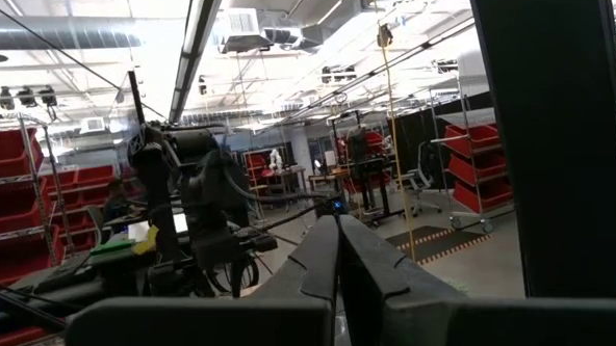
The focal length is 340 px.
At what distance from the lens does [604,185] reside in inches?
36.07

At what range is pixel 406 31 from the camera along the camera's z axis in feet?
15.834

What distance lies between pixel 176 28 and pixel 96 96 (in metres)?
1.995

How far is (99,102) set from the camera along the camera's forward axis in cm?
479.1

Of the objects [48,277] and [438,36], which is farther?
[438,36]

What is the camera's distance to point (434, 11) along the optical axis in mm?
4549

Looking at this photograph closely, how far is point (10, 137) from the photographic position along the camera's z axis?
247.4 centimetres

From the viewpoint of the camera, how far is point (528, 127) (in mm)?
1001

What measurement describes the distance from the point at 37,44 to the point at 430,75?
16.791ft

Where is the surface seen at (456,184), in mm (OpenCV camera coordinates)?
(2011, 158, 4601)

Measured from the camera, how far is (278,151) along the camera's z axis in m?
5.741

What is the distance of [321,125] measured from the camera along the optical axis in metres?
5.915

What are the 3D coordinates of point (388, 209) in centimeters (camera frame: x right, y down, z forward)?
(131.7, 59.8, 554.3)

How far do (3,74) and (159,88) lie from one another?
1727mm

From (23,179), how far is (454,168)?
455.5cm

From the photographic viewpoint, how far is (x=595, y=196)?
937mm

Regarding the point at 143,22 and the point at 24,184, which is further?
the point at 143,22

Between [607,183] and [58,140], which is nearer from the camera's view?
[607,183]

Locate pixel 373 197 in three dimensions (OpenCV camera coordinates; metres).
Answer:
(1.080, 0.418, 5.640)

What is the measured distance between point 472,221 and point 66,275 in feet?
14.632

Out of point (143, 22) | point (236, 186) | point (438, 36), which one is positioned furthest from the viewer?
point (438, 36)

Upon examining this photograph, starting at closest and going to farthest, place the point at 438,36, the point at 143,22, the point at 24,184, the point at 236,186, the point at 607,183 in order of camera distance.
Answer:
the point at 236,186 → the point at 607,183 → the point at 24,184 → the point at 143,22 → the point at 438,36

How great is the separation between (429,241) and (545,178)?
331.8 cm
